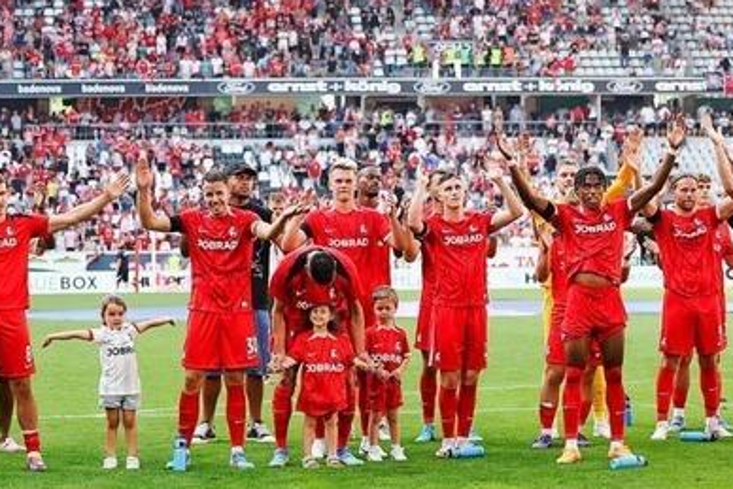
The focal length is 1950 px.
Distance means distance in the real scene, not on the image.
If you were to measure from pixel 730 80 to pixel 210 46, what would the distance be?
627 inches

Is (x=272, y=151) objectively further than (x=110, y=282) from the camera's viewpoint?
Yes

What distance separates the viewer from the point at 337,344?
13811 mm

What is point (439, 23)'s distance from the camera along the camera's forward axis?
62666mm

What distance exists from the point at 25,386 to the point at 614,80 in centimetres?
4808

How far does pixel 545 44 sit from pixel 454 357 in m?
48.3

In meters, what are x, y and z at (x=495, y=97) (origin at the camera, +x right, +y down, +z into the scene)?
(4.06, -4.63, 61.65)

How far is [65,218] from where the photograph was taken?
1376cm

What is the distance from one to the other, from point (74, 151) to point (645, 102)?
18.1 metres

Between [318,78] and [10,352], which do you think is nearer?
[10,352]

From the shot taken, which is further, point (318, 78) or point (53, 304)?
point (318, 78)

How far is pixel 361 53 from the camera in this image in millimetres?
60591

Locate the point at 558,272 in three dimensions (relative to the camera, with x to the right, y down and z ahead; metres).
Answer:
(1.51, 0.22, 15.37)

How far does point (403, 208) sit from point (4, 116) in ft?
149

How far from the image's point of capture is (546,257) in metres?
15.6

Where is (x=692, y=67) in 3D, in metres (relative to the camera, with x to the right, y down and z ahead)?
(10.18, -5.54, 61.43)

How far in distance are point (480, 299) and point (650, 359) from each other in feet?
37.2

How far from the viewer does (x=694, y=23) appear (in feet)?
209

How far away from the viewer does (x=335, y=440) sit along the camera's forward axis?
549 inches

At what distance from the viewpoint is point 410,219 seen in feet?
46.7

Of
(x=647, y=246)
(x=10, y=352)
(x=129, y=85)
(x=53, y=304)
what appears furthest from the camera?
(x=129, y=85)

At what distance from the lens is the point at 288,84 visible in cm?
5931

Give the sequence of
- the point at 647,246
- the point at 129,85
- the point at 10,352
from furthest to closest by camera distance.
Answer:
the point at 129,85 > the point at 647,246 > the point at 10,352
